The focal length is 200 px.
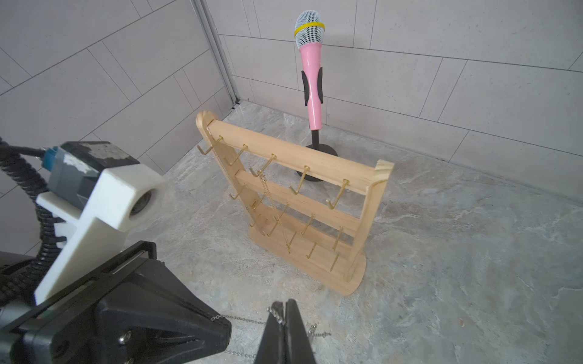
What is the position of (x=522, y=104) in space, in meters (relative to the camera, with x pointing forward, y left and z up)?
(0.347, -0.408, 0.141)

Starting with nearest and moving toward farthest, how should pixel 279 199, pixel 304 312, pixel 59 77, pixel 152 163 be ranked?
pixel 279 199
pixel 304 312
pixel 59 77
pixel 152 163

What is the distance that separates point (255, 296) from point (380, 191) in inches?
13.04

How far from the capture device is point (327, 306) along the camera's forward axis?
37.2 cm

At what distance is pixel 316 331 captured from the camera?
35.5 centimetres

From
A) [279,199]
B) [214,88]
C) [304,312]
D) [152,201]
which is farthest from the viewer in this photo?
[214,88]

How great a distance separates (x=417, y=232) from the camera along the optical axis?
1.343 ft

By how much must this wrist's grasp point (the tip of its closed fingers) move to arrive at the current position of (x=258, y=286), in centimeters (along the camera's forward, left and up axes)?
(32.0, 4.9, -12.6)

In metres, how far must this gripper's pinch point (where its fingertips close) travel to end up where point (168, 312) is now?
0.095

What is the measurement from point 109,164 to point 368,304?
40.4 cm

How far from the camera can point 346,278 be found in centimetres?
36.4

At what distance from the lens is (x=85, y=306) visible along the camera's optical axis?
12.3 centimetres

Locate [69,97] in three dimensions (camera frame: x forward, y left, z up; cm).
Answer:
(48.6, 50.7, 21.3)

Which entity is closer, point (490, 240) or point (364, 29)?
point (490, 240)

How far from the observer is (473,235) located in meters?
0.387

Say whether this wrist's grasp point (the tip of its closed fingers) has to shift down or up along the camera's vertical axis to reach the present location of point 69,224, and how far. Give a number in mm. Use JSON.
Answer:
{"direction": "up", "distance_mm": 32}

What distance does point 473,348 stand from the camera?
306mm

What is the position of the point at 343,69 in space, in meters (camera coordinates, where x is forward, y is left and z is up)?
(0.499, -0.150, 0.282)

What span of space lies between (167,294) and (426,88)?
0.528m

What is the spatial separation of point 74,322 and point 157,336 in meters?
0.053

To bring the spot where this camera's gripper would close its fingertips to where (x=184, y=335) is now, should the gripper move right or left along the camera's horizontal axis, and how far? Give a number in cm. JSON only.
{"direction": "left", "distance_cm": 7.2}

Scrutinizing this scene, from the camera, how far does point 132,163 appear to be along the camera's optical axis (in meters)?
0.139

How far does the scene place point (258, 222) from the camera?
1.337 feet

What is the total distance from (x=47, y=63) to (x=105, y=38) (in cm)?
12.8

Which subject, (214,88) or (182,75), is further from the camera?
(214,88)

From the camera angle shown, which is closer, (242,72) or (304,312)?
(304,312)

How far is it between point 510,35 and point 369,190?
0.364 metres
